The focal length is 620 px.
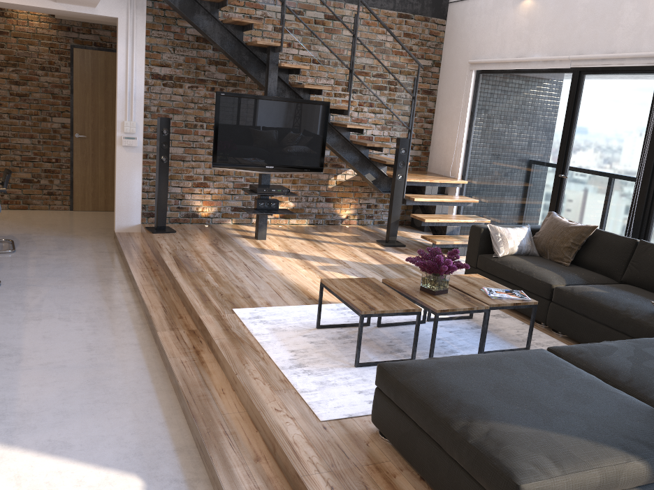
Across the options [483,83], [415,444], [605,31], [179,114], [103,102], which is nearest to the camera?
[415,444]

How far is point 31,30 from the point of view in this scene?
7.59 metres

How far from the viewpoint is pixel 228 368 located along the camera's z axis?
11.6 ft

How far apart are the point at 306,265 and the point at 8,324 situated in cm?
255

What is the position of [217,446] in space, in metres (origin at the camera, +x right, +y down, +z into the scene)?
(-0.51, 0.94, 2.87)

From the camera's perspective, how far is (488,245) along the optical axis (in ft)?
17.6

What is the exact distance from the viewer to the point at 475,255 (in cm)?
538

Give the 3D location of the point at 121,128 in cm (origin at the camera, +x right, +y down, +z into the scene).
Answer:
(-220, -124, 662)

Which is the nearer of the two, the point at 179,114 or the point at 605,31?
the point at 605,31

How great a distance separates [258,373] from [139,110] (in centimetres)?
419

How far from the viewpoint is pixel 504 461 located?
2128mm

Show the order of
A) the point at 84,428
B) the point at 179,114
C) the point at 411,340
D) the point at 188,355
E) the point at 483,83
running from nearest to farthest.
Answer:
the point at 84,428 < the point at 188,355 < the point at 411,340 < the point at 179,114 < the point at 483,83

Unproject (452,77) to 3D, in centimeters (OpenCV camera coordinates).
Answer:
(156, -210, 774)

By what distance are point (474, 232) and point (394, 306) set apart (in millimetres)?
1976

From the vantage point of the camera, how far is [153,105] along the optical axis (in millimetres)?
6690

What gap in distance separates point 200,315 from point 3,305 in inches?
63.8

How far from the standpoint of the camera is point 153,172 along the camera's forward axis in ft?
22.5

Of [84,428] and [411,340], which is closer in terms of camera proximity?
[84,428]

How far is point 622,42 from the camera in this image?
544cm

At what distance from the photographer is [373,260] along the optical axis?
6.24 metres

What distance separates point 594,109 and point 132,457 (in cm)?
505

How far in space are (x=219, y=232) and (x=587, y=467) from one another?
5259 mm
